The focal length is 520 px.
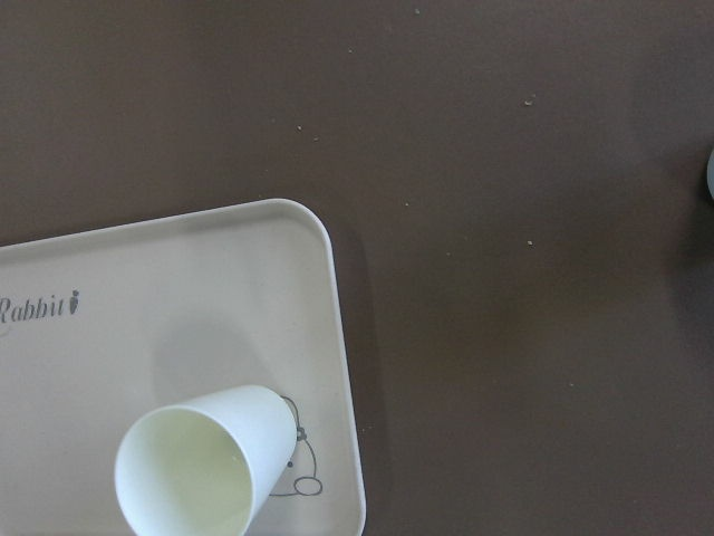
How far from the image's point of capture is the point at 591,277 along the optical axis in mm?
280

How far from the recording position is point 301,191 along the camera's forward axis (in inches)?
12.61

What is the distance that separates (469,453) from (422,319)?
0.081 m

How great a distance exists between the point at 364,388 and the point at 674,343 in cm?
17.1

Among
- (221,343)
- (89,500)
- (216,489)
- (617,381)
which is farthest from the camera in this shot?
(89,500)

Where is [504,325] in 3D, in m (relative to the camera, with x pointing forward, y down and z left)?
(0.291, 0.033, -0.083)

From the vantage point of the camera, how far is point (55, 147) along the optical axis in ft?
1.200

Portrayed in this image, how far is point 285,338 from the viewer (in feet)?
1.058

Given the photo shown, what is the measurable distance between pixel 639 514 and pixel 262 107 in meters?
0.319

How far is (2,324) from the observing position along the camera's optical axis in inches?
14.87

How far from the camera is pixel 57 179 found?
0.366 metres

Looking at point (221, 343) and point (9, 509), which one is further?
point (9, 509)

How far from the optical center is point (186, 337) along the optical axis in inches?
13.38

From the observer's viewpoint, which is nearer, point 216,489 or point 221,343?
point 216,489

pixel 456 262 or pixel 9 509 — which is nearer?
pixel 456 262

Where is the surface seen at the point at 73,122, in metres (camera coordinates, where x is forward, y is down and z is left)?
(0.362, -0.101, 0.200)

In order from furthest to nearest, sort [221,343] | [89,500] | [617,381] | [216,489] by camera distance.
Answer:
[89,500] > [221,343] > [216,489] > [617,381]

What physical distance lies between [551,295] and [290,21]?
0.745 ft

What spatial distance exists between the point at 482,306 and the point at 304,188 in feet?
0.424

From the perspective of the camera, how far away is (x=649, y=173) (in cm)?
27.2

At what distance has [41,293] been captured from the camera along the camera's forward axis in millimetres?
369

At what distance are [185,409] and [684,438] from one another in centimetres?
25.5

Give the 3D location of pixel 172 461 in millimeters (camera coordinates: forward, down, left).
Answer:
(290, 110, 105)
